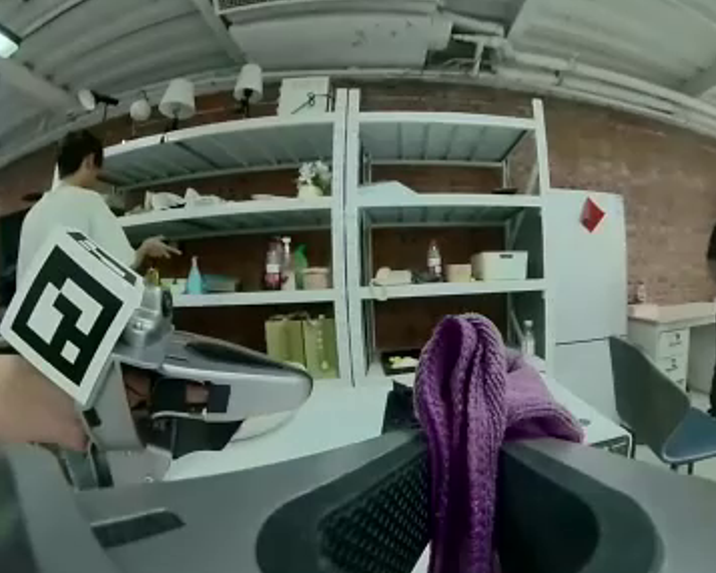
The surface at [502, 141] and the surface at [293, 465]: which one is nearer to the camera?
the surface at [293, 465]
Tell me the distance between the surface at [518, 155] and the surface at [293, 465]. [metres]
2.40 m
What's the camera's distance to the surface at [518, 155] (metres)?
1.91 m
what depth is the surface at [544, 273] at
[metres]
1.29 m
